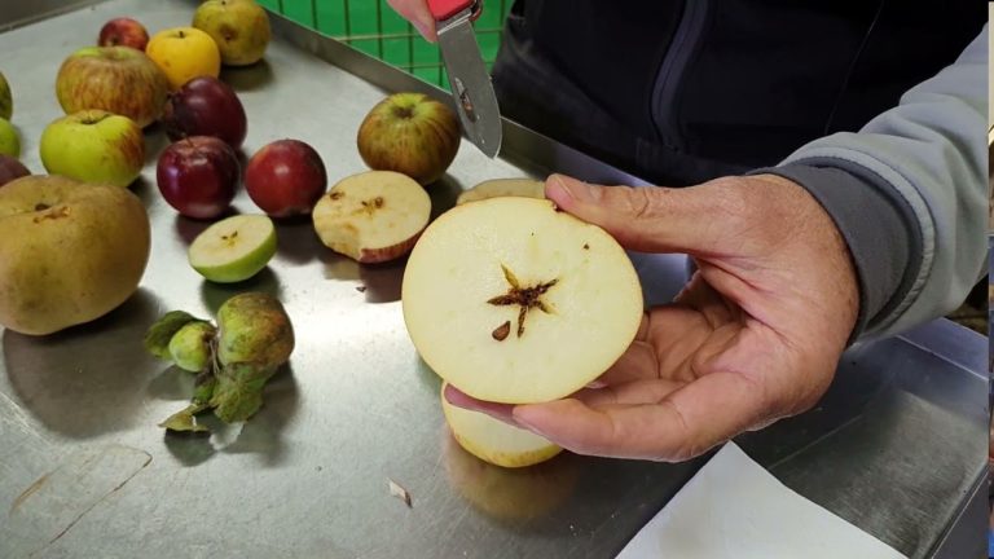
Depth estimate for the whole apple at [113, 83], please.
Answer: 39.6 in
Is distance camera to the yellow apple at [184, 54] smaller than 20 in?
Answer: No
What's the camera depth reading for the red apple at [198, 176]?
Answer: 36.0 in
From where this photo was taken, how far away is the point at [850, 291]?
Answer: 28.4 in
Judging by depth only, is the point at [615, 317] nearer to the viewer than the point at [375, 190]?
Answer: Yes
